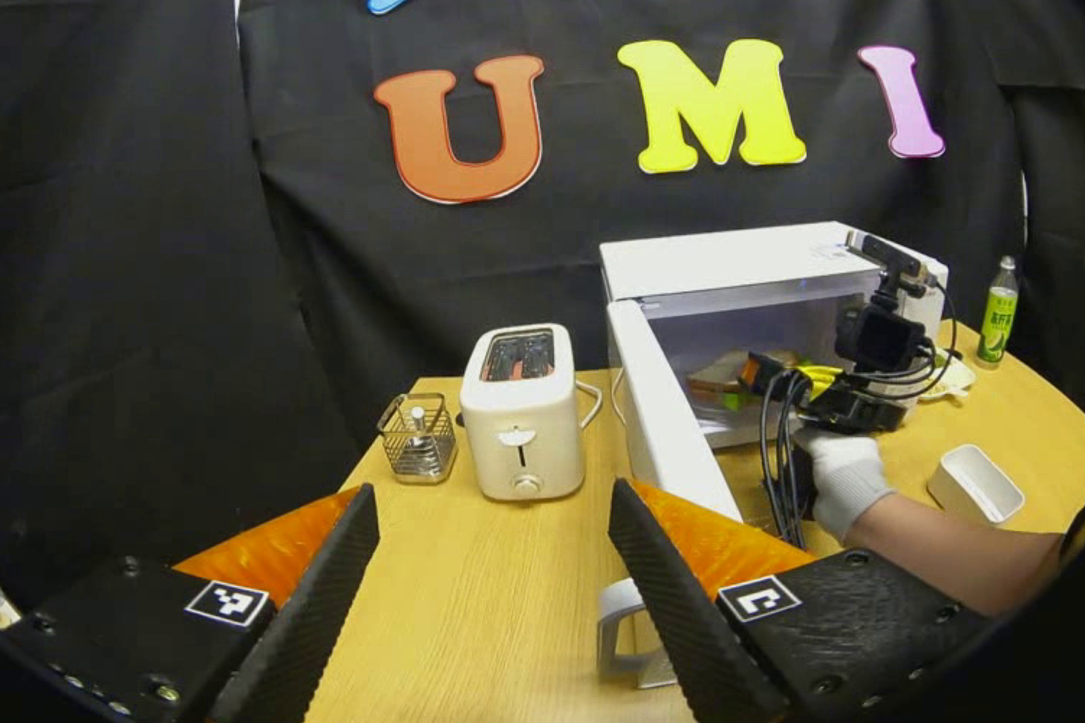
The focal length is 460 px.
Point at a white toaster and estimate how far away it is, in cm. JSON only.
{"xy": [523, 370], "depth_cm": 48.9}
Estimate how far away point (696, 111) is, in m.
0.76
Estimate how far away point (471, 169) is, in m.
0.80
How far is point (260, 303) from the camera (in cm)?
75.1
